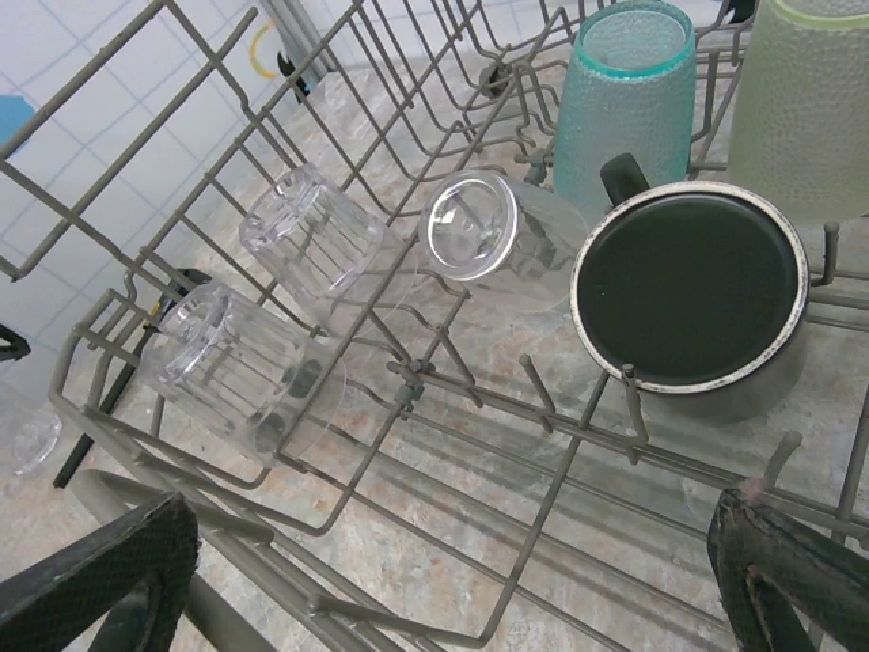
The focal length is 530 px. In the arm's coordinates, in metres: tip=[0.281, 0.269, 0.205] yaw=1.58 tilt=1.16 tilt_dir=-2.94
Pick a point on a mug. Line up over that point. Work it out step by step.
Mug: at (693, 291)
Where the gripper would land: below the picture
Error right in the picture: about 0.060 m
Error up in the picture: about 0.094 m
Picture right, in the arm's axes = (cos(yaw), sin(yaw)) = (cos(1.58), sin(1.58)) = (-0.009, 1.000)
Picture up, in the arm's axes = (-sin(yaw), cos(yaw)) = (-1.000, -0.009)
Move = error right * picture right + error up * picture up = 0.060 * (-0.009, 1.000) + 0.094 * (-1.000, -0.009) = (-0.095, 0.059) m
Goal = tip + move = (0.281, 0.269) + (-0.095, 0.059) = (0.186, 0.328) m
Length of the move = sqrt((-0.095)^2 + 0.059^2) = 0.112 m
Lined up before moving (within 0.02 m)? 0.112 >= 0.02, so no
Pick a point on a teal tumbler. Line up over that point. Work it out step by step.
Teal tumbler: at (632, 88)
Where the gripper would land: below the picture
Error right in the picture: about 0.065 m
Error up in the picture: about 0.202 m
Picture right, in the arm's axes = (cos(yaw), sin(yaw)) = (cos(1.58), sin(1.58)) = (-0.009, 1.000)
Picture up, in the arm's axes = (-sin(yaw), cos(yaw)) = (-1.000, -0.009)
Move = error right * picture right + error up * picture up = 0.065 * (-0.009, 1.000) + 0.202 * (-1.000, -0.009) = (-0.203, 0.063) m
Goal = tip + move = (0.281, 0.269) + (-0.203, 0.063) = (0.078, 0.332) m
Length of the move = sqrt((-0.203)^2 + 0.063^2) = 0.213 m
Lined up before moving (within 0.02 m)? 0.213 >= 0.02, so no
